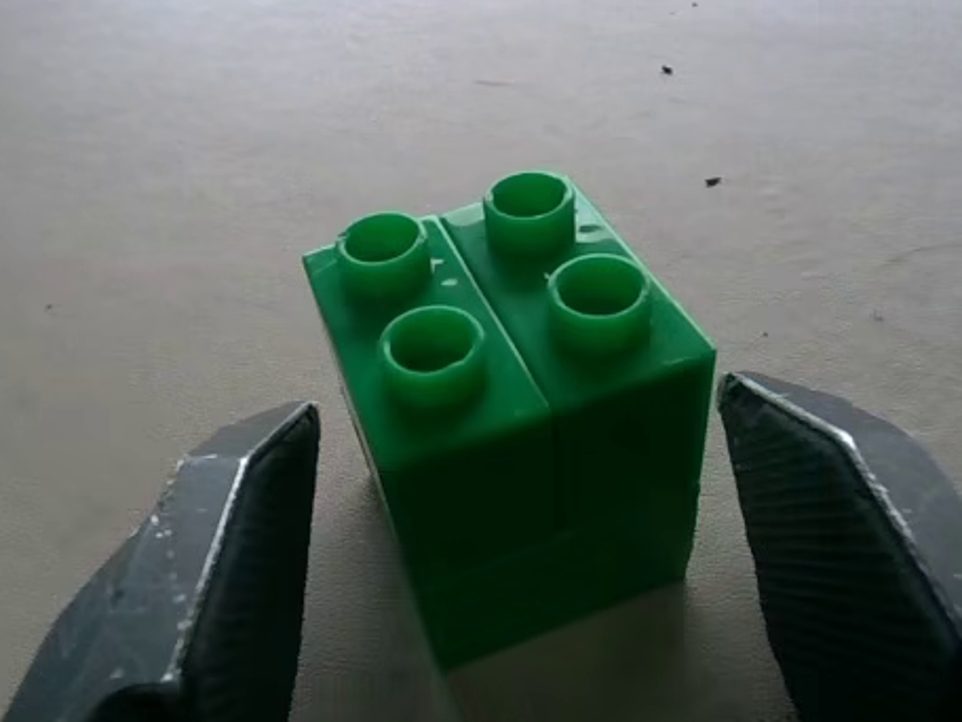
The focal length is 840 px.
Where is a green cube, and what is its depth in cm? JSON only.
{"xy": [528, 383], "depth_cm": 8.4}
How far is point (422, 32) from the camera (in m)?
0.229
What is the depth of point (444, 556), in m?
0.090
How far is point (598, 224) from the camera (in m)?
0.101
